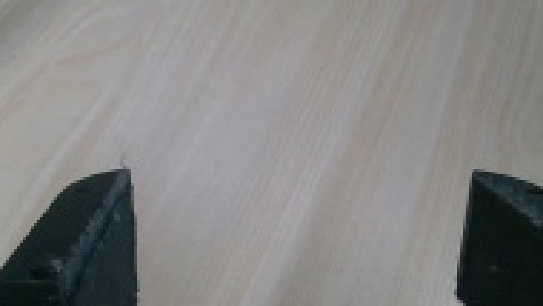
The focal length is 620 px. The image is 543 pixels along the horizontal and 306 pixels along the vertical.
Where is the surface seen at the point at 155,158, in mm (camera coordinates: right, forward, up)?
(-41, 219, -2)

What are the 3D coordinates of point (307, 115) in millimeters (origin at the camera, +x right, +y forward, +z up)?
(13, 234, 14)

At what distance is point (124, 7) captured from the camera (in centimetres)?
26.8

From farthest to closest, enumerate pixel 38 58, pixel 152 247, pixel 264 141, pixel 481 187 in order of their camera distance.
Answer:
pixel 38 58, pixel 264 141, pixel 152 247, pixel 481 187

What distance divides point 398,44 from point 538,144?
68 mm

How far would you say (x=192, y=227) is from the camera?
0.203m

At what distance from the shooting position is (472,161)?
0.224 m

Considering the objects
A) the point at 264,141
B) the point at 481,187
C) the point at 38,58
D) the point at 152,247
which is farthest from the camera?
the point at 38,58

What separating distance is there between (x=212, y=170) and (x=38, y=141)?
65mm

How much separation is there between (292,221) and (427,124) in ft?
0.220

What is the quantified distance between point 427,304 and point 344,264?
0.091 ft

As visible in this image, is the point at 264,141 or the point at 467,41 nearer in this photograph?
the point at 264,141

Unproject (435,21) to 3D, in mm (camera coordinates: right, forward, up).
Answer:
(70, 270, 56)

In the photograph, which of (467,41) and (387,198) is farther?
(467,41)

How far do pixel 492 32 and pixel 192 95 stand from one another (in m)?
0.129

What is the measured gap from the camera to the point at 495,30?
26.8 centimetres

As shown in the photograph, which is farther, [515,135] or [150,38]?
[150,38]

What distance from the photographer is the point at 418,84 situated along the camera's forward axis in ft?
0.810

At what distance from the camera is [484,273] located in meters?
0.098

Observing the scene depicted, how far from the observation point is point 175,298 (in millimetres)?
187

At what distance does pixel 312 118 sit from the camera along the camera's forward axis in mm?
234

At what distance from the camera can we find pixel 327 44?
258 mm

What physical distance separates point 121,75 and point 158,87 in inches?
0.64
